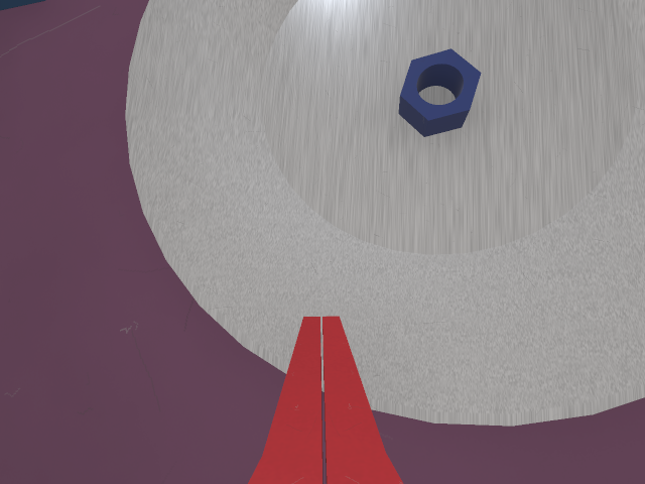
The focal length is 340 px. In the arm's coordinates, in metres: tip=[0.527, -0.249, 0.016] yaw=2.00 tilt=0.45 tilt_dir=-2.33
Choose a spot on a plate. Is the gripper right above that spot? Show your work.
Plate: pixel (397, 218)
Going straight down, the gripper lands at: (329, 331)
Error right in the image ≈ 0.027 m
Error up in the image ≈ 0.043 m
Image right, in the arm's axes = (cos(yaw), sin(yaw)) = (cos(2.00), sin(2.00)) = (-0.416, 0.909)
Image up, in the arm's axes = (-sin(yaw), cos(yaw)) = (-0.909, -0.416)
Move = error right × image right + error up × image up = 0.027 × (-0.416, 0.909) + 0.043 × (-0.909, -0.416) = (-0.050, 0.007) m
Target = tip + move = (0.527, -0.249) + (-0.050, 0.007) = (0.477, -0.242) m
Distance to move = √((-0.050)² + 0.007²) = 0.050 m
Lined up (within 0.02 m)? 0.050 ≥ 0.02, so no
